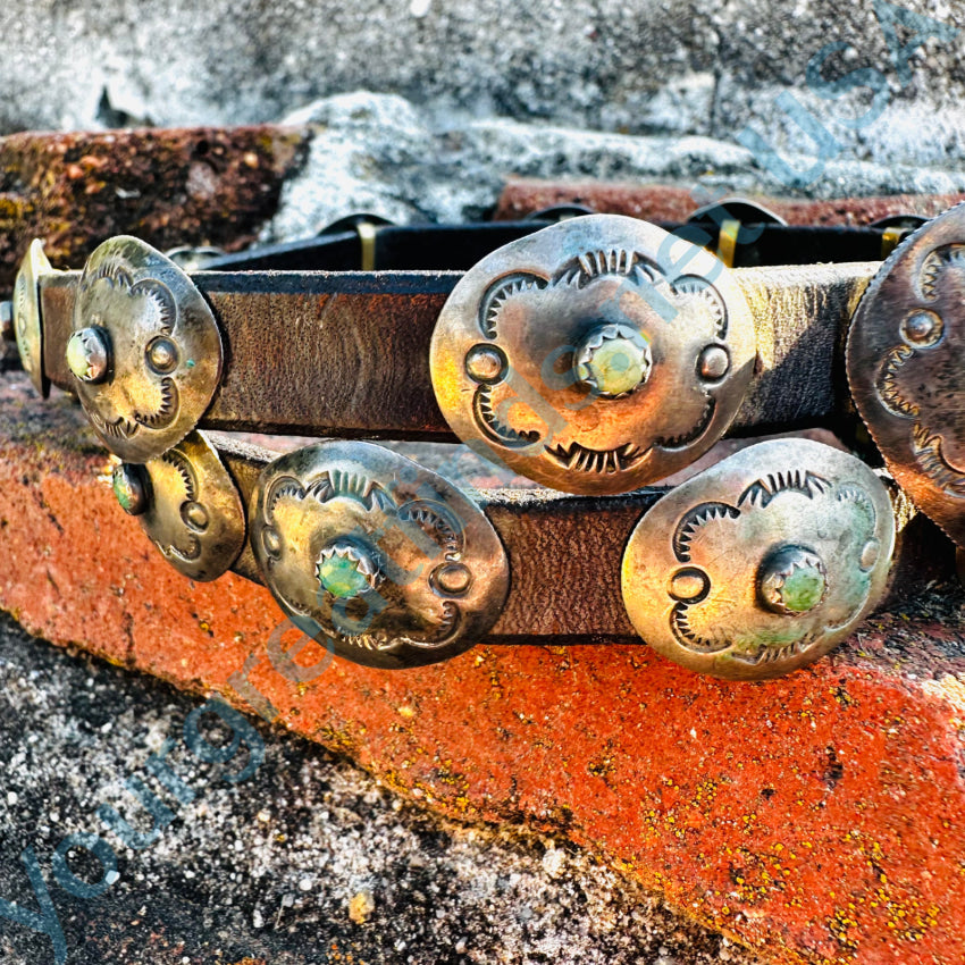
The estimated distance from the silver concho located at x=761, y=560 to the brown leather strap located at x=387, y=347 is 6 centimetres.
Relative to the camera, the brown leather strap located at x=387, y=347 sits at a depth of 20 centimetres.
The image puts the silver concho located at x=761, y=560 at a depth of 20 centimetres.
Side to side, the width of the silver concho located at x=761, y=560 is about 4 centimetres.
